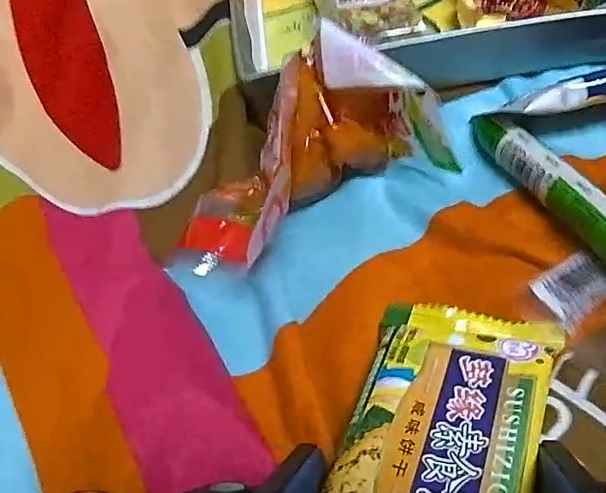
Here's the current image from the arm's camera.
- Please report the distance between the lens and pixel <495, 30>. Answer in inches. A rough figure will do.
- The camera is 10 in from pixel <495, 30>.
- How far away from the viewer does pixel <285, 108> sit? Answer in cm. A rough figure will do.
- 22 cm from the camera.
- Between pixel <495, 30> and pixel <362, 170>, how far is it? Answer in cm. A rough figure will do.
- 8 cm or so.
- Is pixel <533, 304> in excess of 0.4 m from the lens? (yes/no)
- No
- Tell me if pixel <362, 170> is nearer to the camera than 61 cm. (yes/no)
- Yes
